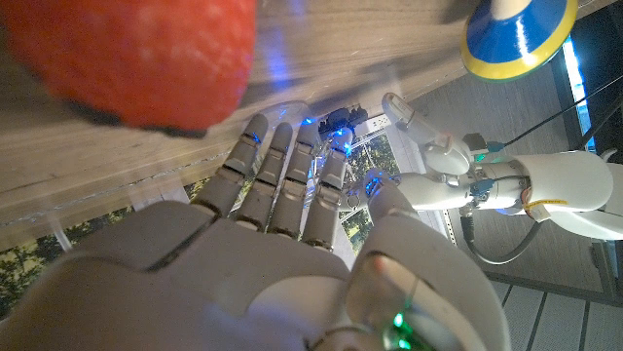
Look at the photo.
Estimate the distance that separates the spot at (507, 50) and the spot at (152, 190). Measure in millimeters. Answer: About 493 millimeters.
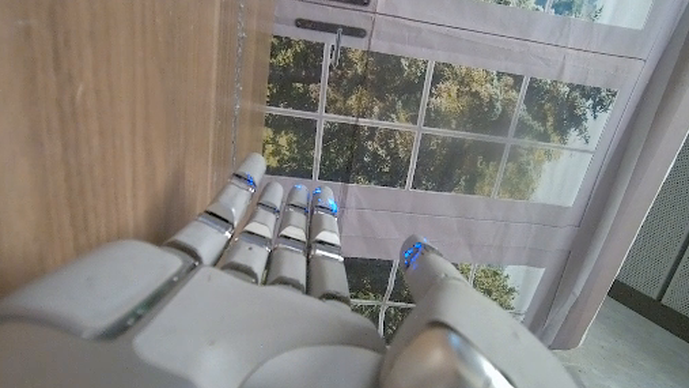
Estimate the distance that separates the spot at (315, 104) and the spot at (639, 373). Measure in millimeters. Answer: About 1114 millimeters.
